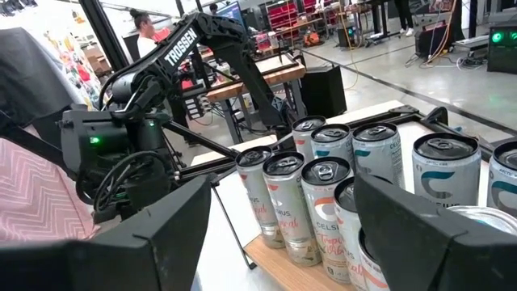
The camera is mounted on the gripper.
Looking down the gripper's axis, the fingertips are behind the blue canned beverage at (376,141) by 19.1 cm.
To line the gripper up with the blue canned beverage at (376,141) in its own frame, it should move 12.7 cm right and 4.9 cm down.
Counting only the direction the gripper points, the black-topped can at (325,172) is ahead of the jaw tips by 15.7 cm.
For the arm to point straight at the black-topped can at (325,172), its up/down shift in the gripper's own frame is 7.2 cm down.
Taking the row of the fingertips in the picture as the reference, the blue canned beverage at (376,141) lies above it.
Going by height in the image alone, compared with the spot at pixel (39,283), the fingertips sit higher.
